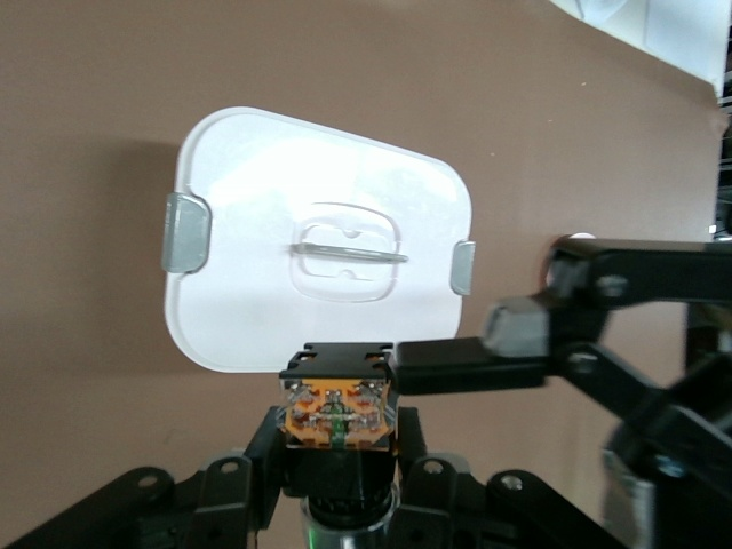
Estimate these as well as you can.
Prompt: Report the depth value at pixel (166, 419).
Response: I'd say 51.3 cm.

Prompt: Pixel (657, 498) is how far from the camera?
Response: Looks like 18.5 cm.

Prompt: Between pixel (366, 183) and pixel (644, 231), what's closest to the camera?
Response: Pixel (366, 183) is closest.

